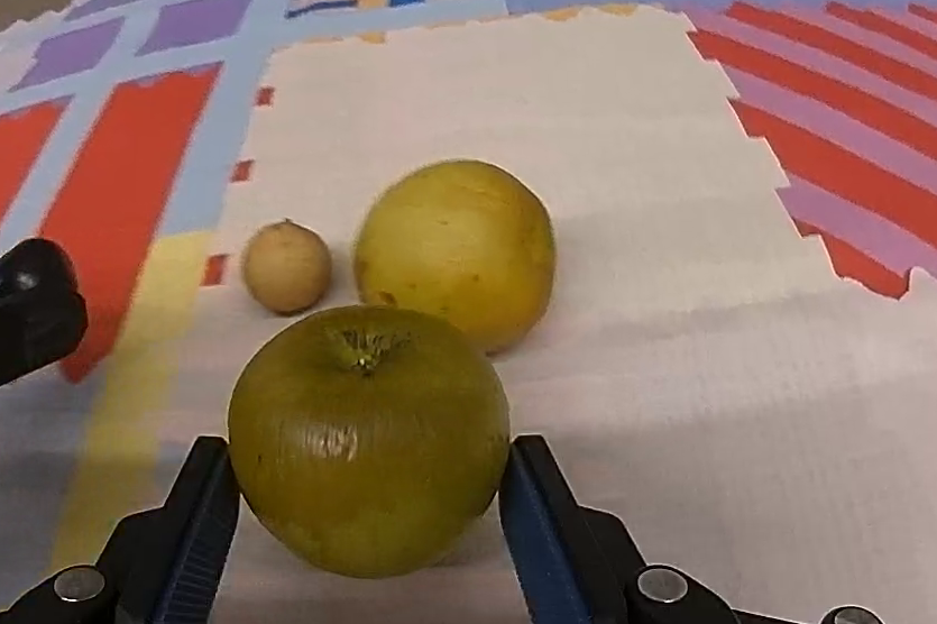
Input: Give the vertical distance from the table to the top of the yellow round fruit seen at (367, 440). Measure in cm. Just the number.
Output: 6.2
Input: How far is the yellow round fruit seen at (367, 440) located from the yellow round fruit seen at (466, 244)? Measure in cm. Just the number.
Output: 6.3
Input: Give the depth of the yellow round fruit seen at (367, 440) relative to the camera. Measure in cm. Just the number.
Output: 10.1
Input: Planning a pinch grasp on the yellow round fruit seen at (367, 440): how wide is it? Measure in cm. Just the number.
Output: 4.6
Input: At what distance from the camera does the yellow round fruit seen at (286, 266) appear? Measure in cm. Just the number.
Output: 18.8
